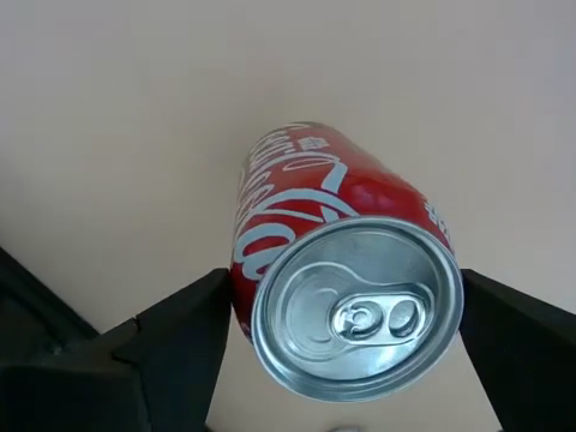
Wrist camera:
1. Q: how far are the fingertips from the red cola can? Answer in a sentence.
The gap between the jaw tips and the red cola can is about 20 millimeters.
